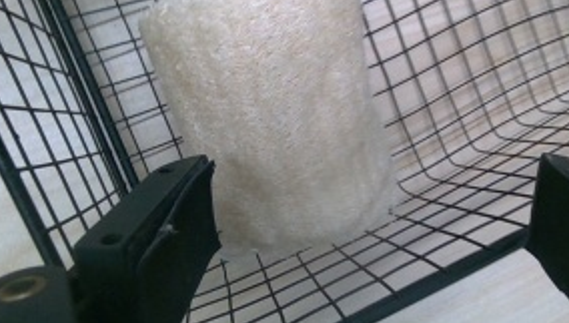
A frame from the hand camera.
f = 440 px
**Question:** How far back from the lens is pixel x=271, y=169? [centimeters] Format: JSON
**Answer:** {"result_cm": 11.6}

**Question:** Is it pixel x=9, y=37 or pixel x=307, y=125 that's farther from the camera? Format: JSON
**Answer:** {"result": "pixel x=9, y=37"}

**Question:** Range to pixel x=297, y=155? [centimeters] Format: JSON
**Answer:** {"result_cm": 11.5}

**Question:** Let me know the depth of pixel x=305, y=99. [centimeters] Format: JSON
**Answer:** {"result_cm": 11.3}

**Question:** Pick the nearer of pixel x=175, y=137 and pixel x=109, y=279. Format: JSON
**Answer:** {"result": "pixel x=109, y=279"}

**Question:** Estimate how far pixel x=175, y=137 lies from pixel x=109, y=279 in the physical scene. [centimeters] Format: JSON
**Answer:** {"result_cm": 10.7}

